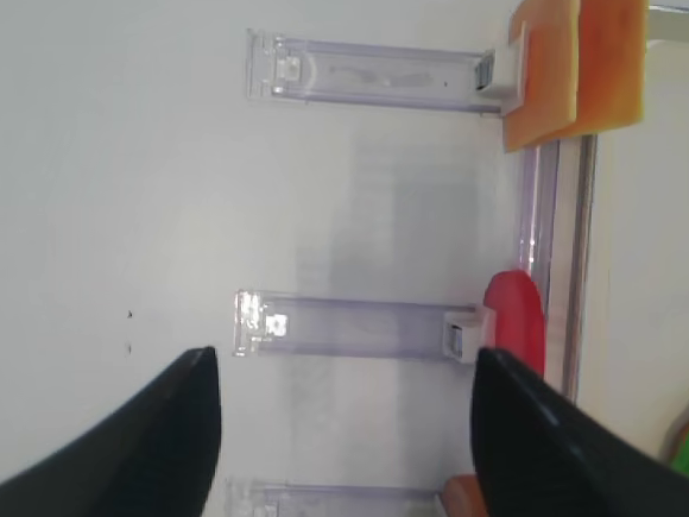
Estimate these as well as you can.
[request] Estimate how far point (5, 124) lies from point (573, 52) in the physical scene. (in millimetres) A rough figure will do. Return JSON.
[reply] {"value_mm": 307}
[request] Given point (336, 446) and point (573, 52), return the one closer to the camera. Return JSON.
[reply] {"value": "point (573, 52)"}
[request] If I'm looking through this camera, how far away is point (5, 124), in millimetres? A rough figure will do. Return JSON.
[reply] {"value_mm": 335}
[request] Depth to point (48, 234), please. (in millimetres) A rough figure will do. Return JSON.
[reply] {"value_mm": 341}
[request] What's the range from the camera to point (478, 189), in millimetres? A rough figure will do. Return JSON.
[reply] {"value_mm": 353}
